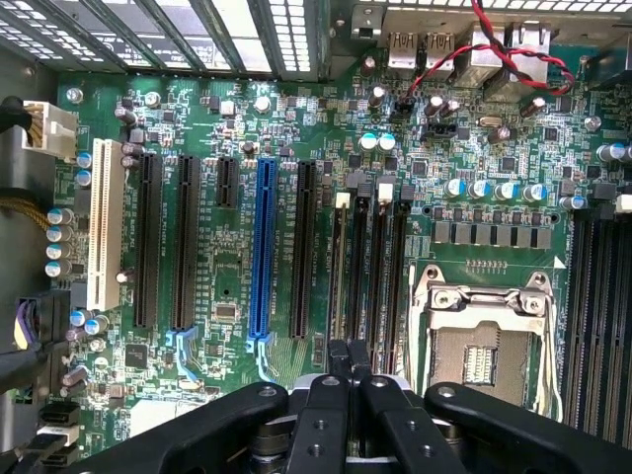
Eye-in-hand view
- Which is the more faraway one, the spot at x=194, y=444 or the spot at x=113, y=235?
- The spot at x=113, y=235.
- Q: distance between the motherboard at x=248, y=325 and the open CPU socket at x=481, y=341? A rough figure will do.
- 12 centimeters.
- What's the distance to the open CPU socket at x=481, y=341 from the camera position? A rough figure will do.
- 20 centimeters.
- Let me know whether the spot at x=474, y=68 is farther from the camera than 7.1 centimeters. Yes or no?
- Yes.
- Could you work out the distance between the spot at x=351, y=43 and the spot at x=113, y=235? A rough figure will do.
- 15 centimeters.
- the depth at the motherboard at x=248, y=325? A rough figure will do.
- 20 centimeters.
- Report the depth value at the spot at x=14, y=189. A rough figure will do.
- 18 centimeters.
